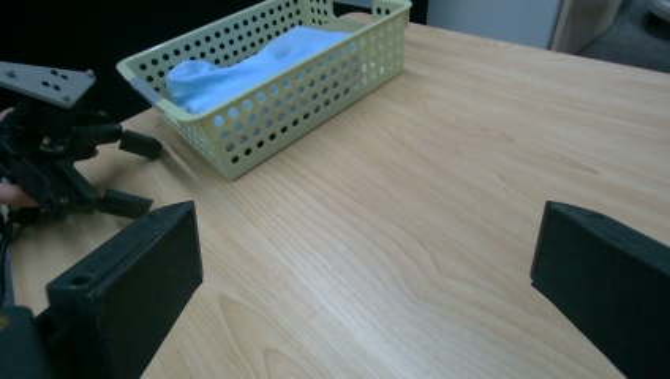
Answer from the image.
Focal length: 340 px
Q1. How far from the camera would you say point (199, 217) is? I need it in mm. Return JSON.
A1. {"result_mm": 315}

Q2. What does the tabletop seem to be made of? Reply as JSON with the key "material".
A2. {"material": "wood"}

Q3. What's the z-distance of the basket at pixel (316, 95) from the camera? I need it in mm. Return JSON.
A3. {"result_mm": 360}

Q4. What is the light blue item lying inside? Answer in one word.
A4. Basket

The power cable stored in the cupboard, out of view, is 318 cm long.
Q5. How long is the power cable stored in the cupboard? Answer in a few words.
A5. 318 cm

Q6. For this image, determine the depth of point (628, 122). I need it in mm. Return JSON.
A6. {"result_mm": 314}

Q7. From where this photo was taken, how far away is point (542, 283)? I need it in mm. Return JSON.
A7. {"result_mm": 89}

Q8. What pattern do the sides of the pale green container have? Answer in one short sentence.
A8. They have rows of round holes.

